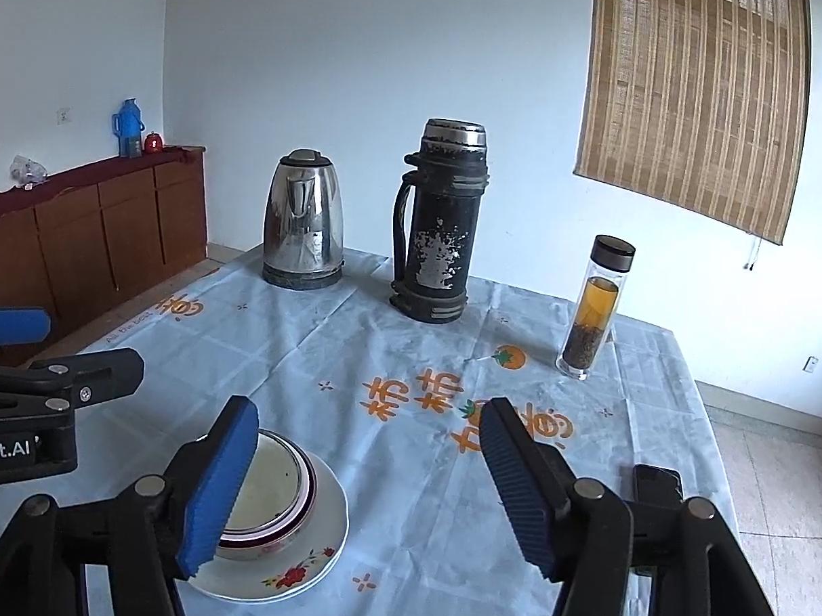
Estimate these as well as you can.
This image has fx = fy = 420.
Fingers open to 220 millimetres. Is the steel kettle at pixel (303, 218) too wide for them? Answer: No
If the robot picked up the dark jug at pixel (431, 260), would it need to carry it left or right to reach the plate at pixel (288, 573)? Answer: Left
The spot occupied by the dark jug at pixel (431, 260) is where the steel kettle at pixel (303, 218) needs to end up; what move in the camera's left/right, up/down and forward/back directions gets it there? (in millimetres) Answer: Right: 217 millimetres, then down: 84 millimetres, then back: 79 millimetres
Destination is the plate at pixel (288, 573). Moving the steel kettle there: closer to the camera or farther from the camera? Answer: Closer
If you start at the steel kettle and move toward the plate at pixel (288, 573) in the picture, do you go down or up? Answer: Down
